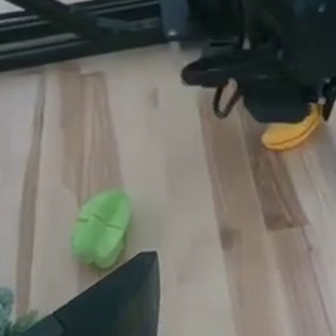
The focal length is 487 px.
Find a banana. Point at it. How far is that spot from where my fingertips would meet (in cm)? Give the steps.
Where the fingertips would meet: at (261, 268), depth ≈ 10.9 cm
Banana: at (294, 135), depth ≈ 49.5 cm
Forward = object depth − fingertip depth = 49.5 − 10.9 = 38.6 cm
Right of the fingertips ≈ 7.1 cm
Down from the fingertips ≈ -7.0 cm
Straight-line distance = √(forward² + right² + down²) = √(38.6² + 7.1² + (-7.0)²) = 39.9 cm
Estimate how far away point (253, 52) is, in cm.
42.1
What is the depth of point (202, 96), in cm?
55.4
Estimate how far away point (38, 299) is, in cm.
43.2
